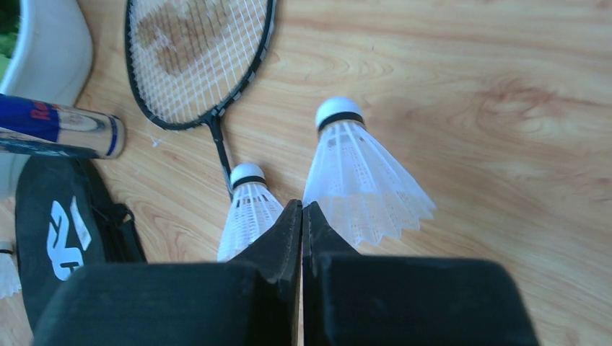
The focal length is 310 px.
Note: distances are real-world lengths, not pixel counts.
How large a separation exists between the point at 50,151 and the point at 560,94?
40.9cm

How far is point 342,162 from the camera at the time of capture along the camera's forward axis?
0.14 meters

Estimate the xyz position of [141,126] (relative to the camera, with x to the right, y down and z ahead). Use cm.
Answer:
(-17.7, -4.9, 33.7)

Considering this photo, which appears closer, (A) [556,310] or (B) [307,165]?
(A) [556,310]

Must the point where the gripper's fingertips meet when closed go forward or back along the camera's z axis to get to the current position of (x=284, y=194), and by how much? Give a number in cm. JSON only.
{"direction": "forward", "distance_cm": 9.2}

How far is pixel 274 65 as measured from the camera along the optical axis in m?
0.25

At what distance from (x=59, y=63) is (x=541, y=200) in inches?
18.54

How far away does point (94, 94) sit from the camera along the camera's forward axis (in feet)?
1.28

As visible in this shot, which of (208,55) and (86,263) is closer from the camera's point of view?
(208,55)

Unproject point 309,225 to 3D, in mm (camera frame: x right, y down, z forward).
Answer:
(2, 19, 108)

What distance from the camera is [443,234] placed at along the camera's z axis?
18.4 cm

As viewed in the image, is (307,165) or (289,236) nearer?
(289,236)

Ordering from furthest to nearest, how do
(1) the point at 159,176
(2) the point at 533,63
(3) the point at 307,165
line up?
(1) the point at 159,176, (3) the point at 307,165, (2) the point at 533,63

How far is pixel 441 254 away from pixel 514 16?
142 millimetres

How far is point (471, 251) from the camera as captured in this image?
17.7 centimetres

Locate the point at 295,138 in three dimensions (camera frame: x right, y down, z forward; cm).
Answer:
(-0.6, -2.6, 23.9)

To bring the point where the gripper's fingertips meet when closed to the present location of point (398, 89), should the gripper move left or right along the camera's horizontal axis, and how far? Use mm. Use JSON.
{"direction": "right", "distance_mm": 69}

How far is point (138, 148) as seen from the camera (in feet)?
1.11

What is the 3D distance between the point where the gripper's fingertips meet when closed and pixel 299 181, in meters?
0.09

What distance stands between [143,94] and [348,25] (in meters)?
0.23

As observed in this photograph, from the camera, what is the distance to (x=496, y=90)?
0.17 metres

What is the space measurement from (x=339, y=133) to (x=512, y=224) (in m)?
0.11

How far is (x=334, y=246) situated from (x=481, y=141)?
134 mm

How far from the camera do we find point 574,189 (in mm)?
156

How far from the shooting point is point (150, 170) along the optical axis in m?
0.33

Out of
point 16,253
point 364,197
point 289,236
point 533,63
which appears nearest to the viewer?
point 289,236

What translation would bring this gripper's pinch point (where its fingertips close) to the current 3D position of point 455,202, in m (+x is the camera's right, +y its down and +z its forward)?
(0.096, 0.000, 0.033)
